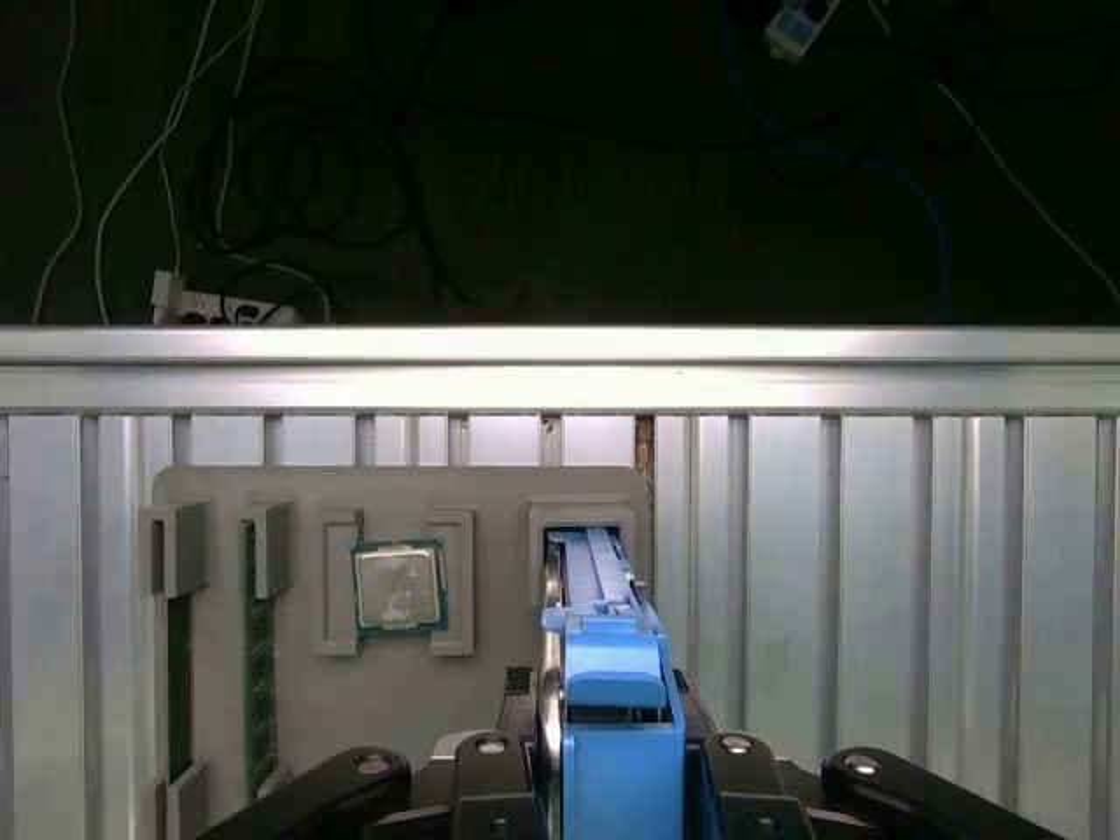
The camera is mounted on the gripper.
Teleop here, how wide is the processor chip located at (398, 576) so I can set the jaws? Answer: 1.4 in
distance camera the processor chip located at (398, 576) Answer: 10.8 in
